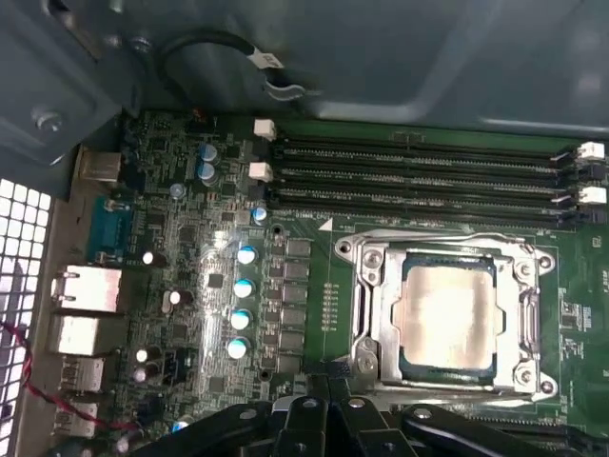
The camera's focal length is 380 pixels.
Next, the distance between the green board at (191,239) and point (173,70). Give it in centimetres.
7.5 centimetres
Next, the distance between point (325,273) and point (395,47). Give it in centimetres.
10.0 centimetres
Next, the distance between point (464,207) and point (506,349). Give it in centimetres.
6.8 centimetres
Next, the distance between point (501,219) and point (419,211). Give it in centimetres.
4.0 centimetres
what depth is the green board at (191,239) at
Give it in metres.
0.182 metres
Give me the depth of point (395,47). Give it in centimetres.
13.7 centimetres
